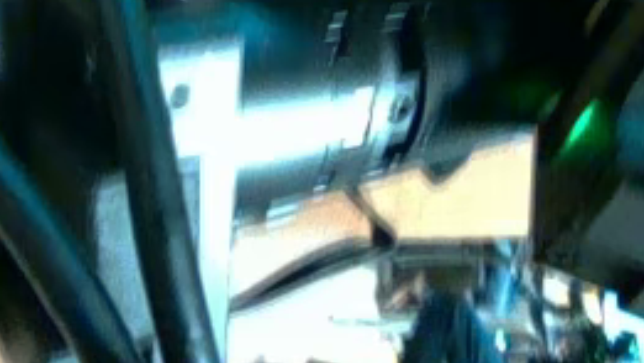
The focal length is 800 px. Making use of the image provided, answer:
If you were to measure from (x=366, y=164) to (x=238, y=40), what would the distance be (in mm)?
42

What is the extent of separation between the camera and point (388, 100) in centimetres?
15.0

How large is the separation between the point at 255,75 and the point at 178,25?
0.020 m

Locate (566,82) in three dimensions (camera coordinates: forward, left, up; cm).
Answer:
(17.4, -5.0, 2.1)

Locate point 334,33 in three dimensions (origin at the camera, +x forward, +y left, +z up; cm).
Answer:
(14.3, -0.2, 2.6)

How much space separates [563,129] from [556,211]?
1.7cm

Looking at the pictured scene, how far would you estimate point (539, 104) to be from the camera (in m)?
0.173

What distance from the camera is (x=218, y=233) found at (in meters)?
0.130

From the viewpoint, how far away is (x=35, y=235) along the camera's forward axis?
0.072m

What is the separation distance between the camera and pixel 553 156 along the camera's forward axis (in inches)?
6.80

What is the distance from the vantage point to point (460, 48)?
15.8cm

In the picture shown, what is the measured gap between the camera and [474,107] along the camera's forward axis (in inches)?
6.41

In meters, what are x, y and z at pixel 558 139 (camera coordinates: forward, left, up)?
(0.171, -0.047, 0.009)

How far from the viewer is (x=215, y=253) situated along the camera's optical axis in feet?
0.431

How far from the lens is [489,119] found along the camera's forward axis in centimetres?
16.7
